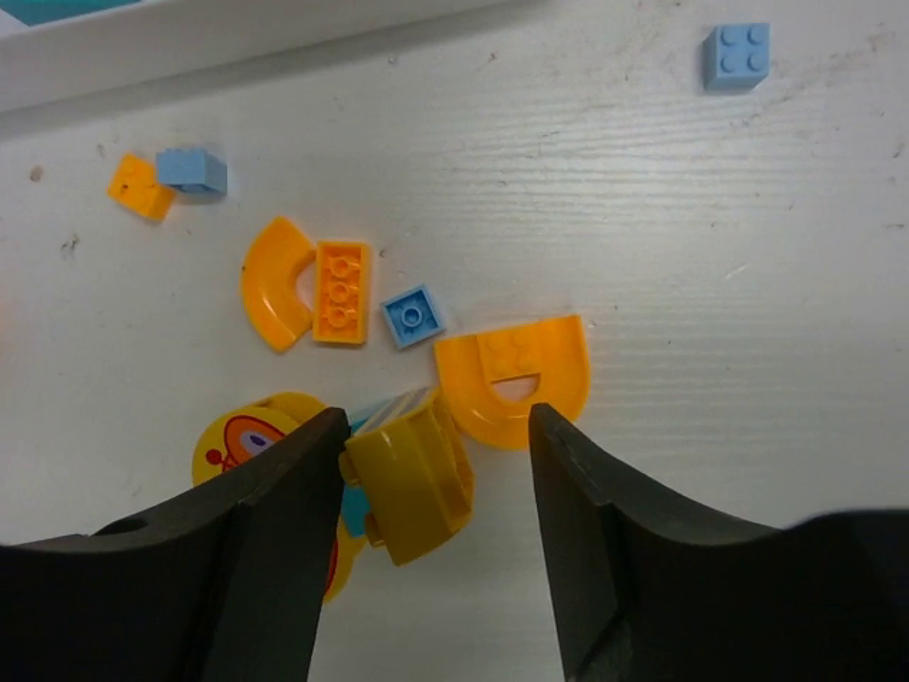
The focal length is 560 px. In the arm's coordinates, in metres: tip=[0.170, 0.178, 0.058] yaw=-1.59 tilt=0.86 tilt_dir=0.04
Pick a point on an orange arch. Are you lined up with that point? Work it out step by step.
Orange arch: at (512, 377)
Going straight down, the gripper lands at: (437, 417)
Error right in the picture ≈ 0.021 m
Error up in the picture ≈ 0.008 m
Picture right, in the arm's axes = (cos(yaw), sin(yaw)) = (cos(-1.59), sin(-1.59)) = (-0.019, -1.000)
Picture up, in the arm's axes = (-sin(yaw), cos(yaw)) = (1.000, -0.019)
Move = error right · picture right + error up · picture up = 0.021 · (-0.019, -1.000) + 0.008 · (1.000, -0.019) = (0.008, -0.021) m
New position = tip + move = (0.170, 0.178) + (0.008, -0.021) = (0.178, 0.157) m
Length of the move = √(0.008² + (-0.021)²) = 0.022 m
Lined up (within 0.02 m)? 0.022 ≥ 0.02, so no
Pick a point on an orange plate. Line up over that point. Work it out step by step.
Orange plate: at (341, 291)
Going straight down, the gripper lands at: (437, 417)
Error right in the picture ≈ -0.034 m
Error up in the picture ≈ 0.036 m
Picture right, in the arm's axes = (cos(yaw), sin(yaw)) = (cos(-1.59), sin(-1.59)) = (-0.019, -1.000)
Picture up, in the arm's axes = (-sin(yaw), cos(yaw)) = (1.000, -0.019)
Move = error right · picture right + error up · picture up = -0.034 · (-0.019, -1.000) + 0.036 · (1.000, -0.019) = (0.037, 0.033) m
New position = tip + move = (0.170, 0.178) + (0.037, 0.033) = (0.207, 0.211) m
Length of the move = √(0.037² + 0.033²) = 0.050 m
Lined up before moving (within 0.02 m)? 0.050 ≥ 0.02, so no
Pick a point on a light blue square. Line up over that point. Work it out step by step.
Light blue square: at (739, 57)
Going straight down, the gripper lands at: (437, 417)
Error right in the picture ≈ 0.091 m
Error up in the picture ≈ 0.107 m
Picture right, in the arm's axes = (cos(yaw), sin(yaw)) = (cos(-1.59), sin(-1.59)) = (-0.019, -1.000)
Picture up, in the arm's axes = (-sin(yaw), cos(yaw)) = (1.000, -0.019)
Move = error right · picture right + error up · picture up = 0.091 · (-0.019, -1.000) + 0.107 · (1.000, -0.019) = (0.105, -0.093) m
New position = tip + move = (0.170, 0.178) + (0.105, -0.093) = (0.275, 0.085) m
Length of the move = √(0.105² + (-0.093)²) = 0.140 m
Lined up before moving (within 0.02 m)? 0.140 ≥ 0.02, so no
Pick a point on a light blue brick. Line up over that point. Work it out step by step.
Light blue brick: at (191, 171)
Going straight down, the gripper lands at: (437, 417)
Error right in the picture ≈ -0.078 m
Error up in the picture ≈ 0.074 m
Picture right, in the arm's axes = (cos(yaw), sin(yaw)) = (cos(-1.59), sin(-1.59)) = (-0.019, -1.000)
Picture up, in the arm's axes = (-sin(yaw), cos(yaw)) = (1.000, -0.019)
Move = error right · picture right + error up · picture up = -0.078 · (-0.019, -1.000) + 0.074 · (1.000, -0.019) = (0.075, 0.077) m
New position = tip + move = (0.170, 0.178) + (0.075, 0.077) = (0.245, 0.255) m
Length of the move = √(0.075² + 0.077²) = 0.107 m
Lined up before moving (within 0.02 m)? 0.107 ≥ 0.02, so no
